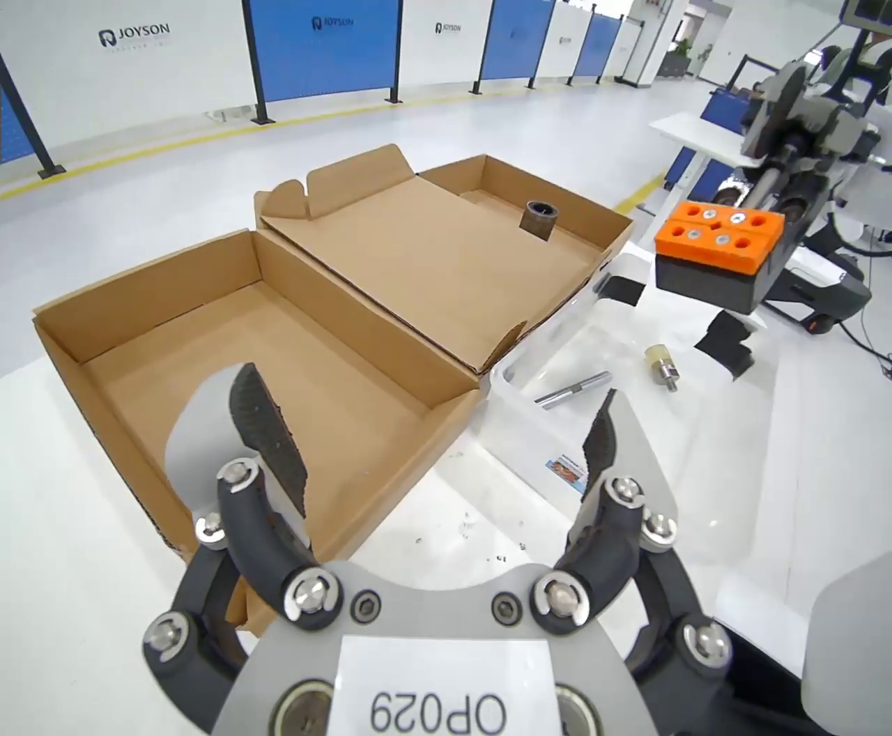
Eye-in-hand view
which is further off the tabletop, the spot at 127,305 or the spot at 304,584 The spot at 304,584
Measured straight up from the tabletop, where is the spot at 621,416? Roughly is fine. 19 cm
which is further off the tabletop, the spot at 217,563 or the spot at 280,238 The spot at 217,563
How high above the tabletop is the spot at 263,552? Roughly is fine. 20 cm
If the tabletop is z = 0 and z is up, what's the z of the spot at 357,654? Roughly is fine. 21 cm
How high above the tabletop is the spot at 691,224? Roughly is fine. 21 cm
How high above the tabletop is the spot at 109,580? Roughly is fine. 0 cm
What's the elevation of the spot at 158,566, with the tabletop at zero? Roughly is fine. 0 cm
